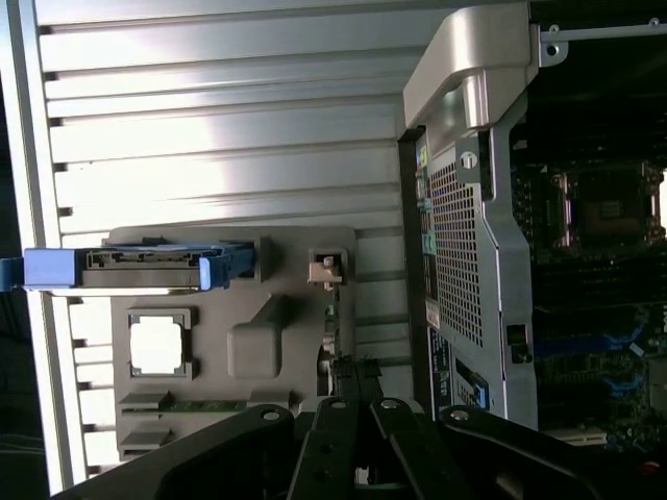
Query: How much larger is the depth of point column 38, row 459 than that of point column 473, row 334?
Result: 0.998 meters
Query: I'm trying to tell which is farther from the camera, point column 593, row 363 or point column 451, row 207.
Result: point column 593, row 363
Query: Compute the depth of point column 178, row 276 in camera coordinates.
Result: 0.216 meters
